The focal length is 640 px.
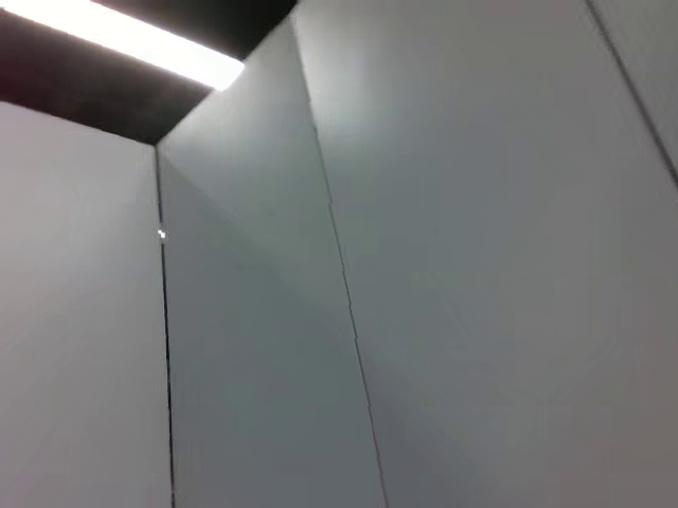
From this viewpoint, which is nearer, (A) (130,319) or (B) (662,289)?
(B) (662,289)

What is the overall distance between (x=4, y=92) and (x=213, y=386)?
1687 millimetres

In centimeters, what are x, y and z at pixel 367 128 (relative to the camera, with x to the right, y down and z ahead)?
(2.5, -15.2, 76.3)

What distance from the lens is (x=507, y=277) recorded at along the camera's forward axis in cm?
58.9

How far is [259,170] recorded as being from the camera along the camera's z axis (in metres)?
0.924

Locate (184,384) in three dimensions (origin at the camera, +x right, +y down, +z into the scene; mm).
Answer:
(-242, 194, 967)

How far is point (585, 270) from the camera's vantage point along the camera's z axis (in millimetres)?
537

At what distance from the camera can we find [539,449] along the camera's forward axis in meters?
0.541

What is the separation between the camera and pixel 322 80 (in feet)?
2.754

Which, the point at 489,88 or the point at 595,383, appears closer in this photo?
the point at 595,383

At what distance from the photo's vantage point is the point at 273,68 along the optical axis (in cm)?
93.3

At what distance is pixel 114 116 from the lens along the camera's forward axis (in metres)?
2.344

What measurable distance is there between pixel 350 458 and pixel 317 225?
28.2 centimetres

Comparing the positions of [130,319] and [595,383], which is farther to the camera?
[130,319]

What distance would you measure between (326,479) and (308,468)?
33 millimetres

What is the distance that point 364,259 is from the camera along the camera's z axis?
28.78 inches

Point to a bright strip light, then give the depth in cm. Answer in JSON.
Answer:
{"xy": [127, 38], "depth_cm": 165.2}

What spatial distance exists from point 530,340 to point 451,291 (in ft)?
0.321
